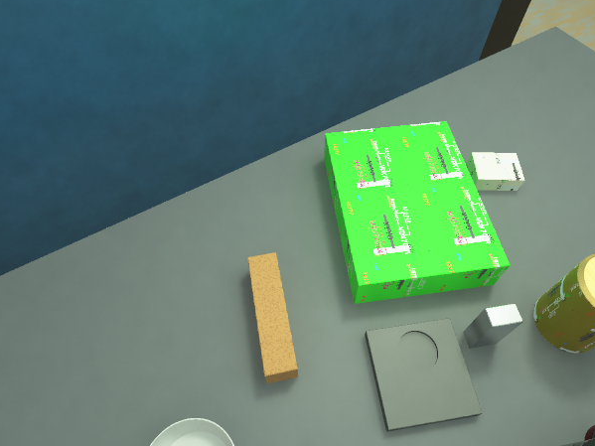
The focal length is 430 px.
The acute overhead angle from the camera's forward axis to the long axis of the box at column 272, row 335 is 9 deg.
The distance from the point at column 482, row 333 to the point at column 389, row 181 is 211 mm.
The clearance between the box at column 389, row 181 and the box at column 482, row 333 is 50 mm.
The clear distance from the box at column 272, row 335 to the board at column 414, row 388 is 83 mm.
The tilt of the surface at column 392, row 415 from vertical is 90 deg.
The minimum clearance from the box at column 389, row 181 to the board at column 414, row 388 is 37 mm.
